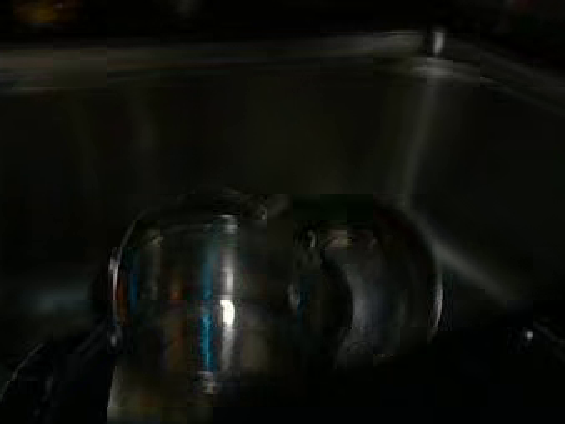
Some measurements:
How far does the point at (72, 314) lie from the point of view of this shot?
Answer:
51.6 cm.
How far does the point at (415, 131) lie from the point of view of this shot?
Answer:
65.9 cm.
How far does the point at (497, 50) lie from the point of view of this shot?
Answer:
66.0 cm.
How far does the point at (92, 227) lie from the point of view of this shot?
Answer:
53.0 cm.
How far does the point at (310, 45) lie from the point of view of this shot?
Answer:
61.1 cm.
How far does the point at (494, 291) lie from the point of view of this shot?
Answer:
62.1 cm.
